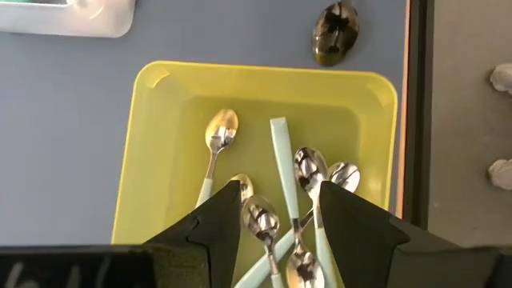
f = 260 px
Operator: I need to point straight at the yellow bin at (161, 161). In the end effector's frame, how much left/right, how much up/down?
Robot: Left by 9.8 centimeters, then down by 3.7 centimeters
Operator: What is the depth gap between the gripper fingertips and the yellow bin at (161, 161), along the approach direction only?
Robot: About 11.9 centimeters
